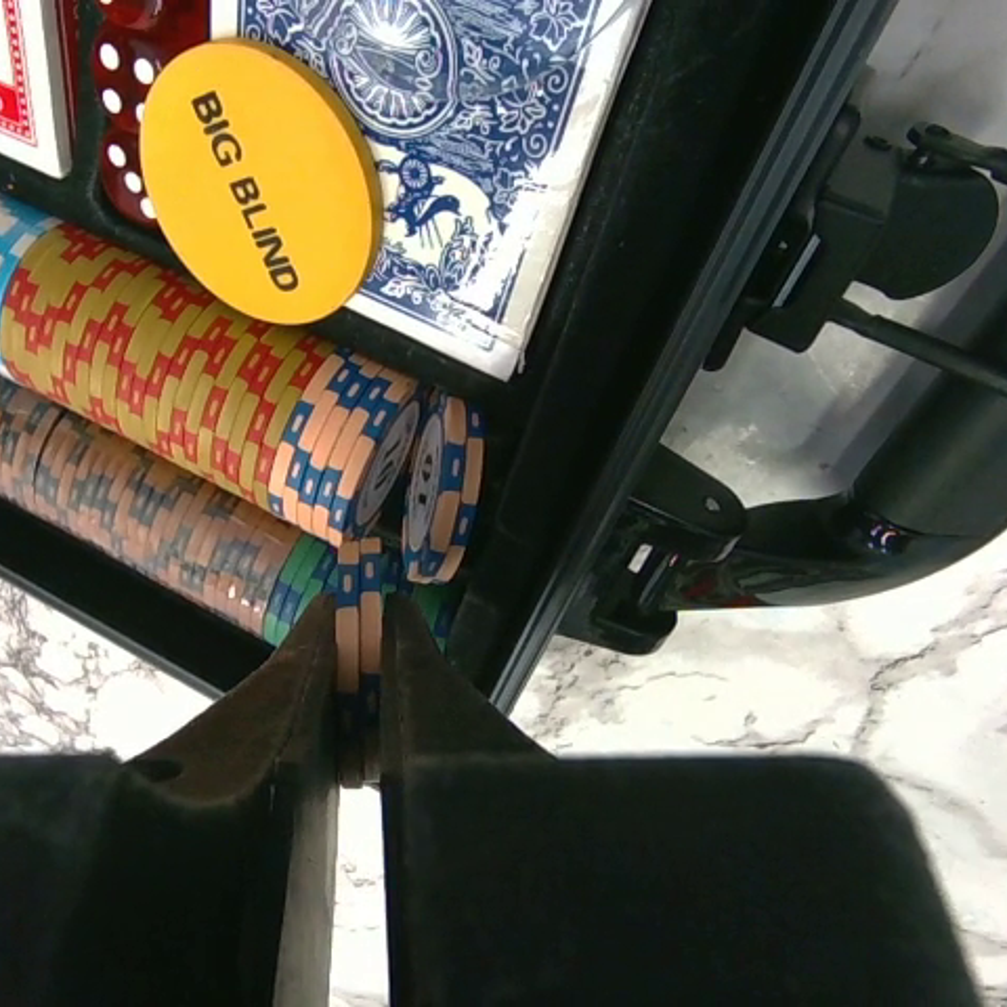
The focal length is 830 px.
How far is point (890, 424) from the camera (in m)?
0.146
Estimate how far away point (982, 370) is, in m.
0.111
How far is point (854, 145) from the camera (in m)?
0.093
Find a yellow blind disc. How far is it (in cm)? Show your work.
Pixel: (254, 156)
Endpoints: (184, 53), (336, 306)
Size in the image = sqrt((336 - 184)**2 + (306 - 53)**2) = 295 px
Physical size ~ 4.6 cm
Distance from the camera = focal length * physical size / size in the image = 830 * 4.6 / 295 = 12.9 cm
